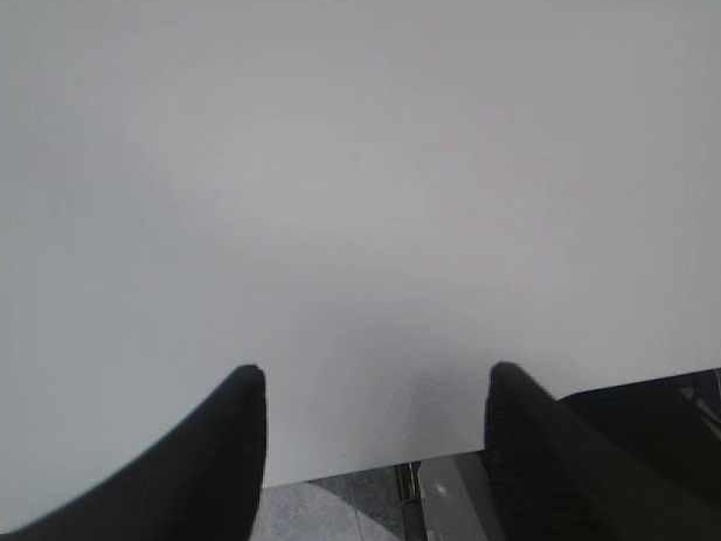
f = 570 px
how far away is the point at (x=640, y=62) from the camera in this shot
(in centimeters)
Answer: 35.0 centimeters
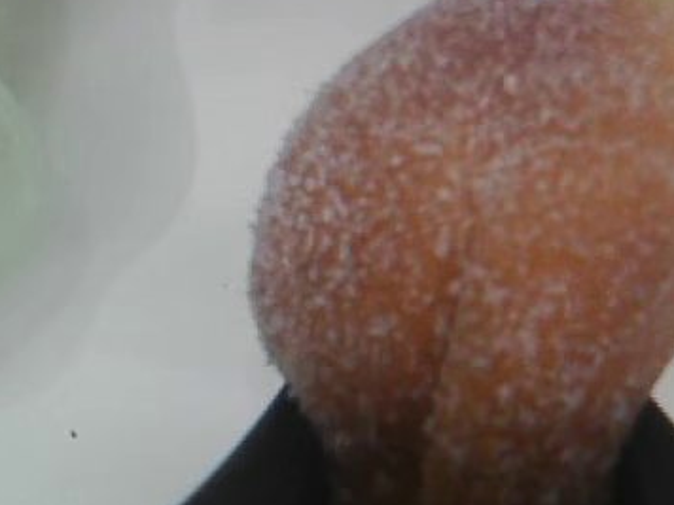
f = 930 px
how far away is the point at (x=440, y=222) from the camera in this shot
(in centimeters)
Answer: 8.4 centimeters
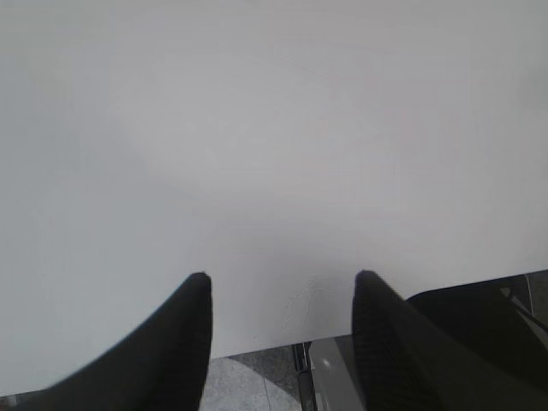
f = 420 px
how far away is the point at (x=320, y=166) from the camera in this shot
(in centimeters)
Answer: 35.9 centimeters
